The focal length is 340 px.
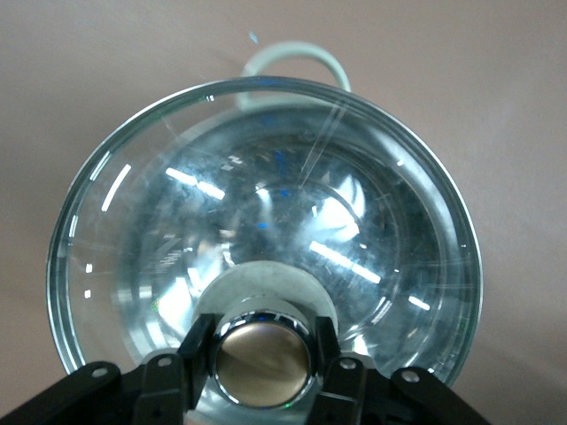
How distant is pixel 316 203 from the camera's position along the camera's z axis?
0.225m

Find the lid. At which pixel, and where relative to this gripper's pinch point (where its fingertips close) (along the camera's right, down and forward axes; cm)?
[266,195], offset (-0.3, -7.6, 5.9)

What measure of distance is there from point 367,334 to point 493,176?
0.757ft

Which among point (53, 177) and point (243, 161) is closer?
point (243, 161)

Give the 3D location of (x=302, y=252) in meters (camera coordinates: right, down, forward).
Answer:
(0.011, 0.024, 0.231)

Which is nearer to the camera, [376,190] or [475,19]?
[376,190]

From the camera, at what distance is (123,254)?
0.216m

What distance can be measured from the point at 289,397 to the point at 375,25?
32.0 cm

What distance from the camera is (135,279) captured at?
22.0 centimetres

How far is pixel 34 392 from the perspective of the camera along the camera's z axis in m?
0.383

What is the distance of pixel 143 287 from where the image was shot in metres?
0.221

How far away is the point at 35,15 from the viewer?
0.314 metres

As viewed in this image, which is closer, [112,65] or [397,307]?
[397,307]

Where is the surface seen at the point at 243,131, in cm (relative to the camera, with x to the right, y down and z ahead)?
(-2.6, -5.0, 20.4)

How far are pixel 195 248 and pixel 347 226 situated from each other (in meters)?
0.100

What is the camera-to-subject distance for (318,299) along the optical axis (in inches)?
6.46

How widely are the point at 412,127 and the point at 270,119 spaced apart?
0.627ft

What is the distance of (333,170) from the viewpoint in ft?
0.703
